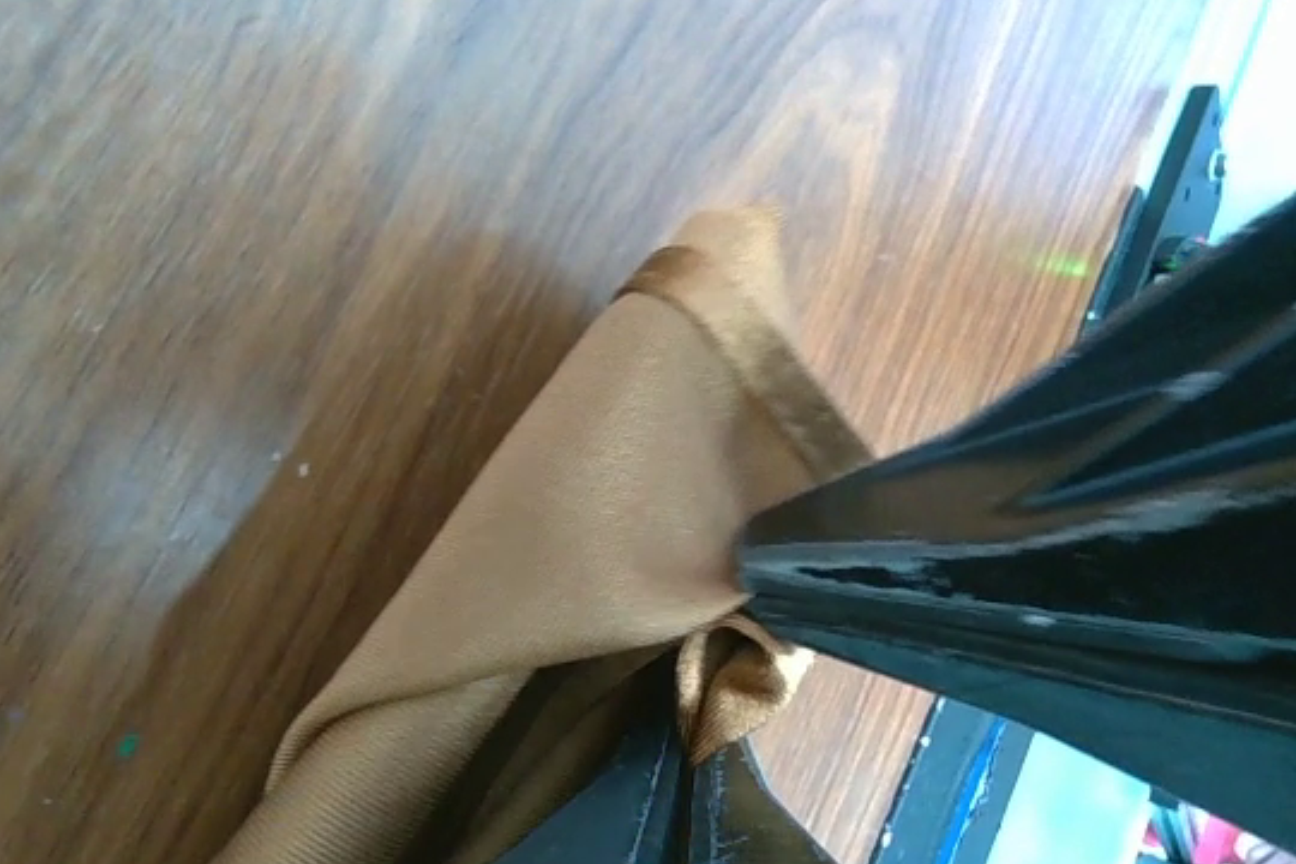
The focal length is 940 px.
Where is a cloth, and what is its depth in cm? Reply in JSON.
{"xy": [582, 558], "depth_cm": 10.4}
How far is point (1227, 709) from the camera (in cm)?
7.2
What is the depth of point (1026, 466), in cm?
10.0
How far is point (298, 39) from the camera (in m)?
0.10
